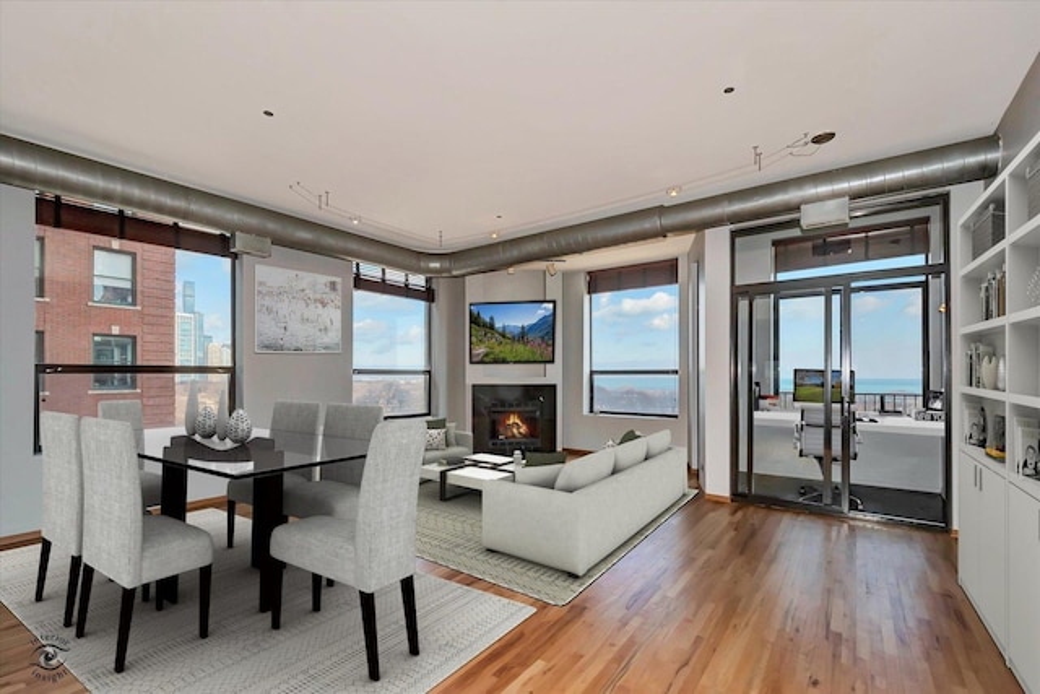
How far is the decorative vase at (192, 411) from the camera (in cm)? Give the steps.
Endpoints: (194, 381), (188, 435)
Actual span: about 37.5 cm
Apparent span = sqrt((194 - 188)^2 + (435 - 381)^2) = 54 px
Focal length: about 510 px
Depth = focal length * actual span / apparent span = 510 * 37.5 / 54 = 354.2 cm
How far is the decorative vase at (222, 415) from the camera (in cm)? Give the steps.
Endpoints: (224, 390), (221, 440)
Actual span: about 33.5 cm
Apparent span = sqrt((224 - 221)^2 + (440 - 390)^2) = 50 px
Depth = focal length * actual span / apparent span = 510 * 33.5 / 50 = 341.7 cm
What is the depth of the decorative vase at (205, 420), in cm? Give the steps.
Endpoints: (205, 405), (205, 439)
Actual span: about 22.5 cm
Apparent span = 439 - 405 = 34 px
Depth = focal length * actual span / apparent span = 510 * 22.5 / 34 = 337.5 cm
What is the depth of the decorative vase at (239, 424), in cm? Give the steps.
Endpoints: (239, 408), (239, 444)
Actual span: about 23.3 cm
Apparent span = 444 - 408 = 36 px
Depth = focal length * actual span / apparent span = 510 * 23.3 / 36 = 330.1 cm
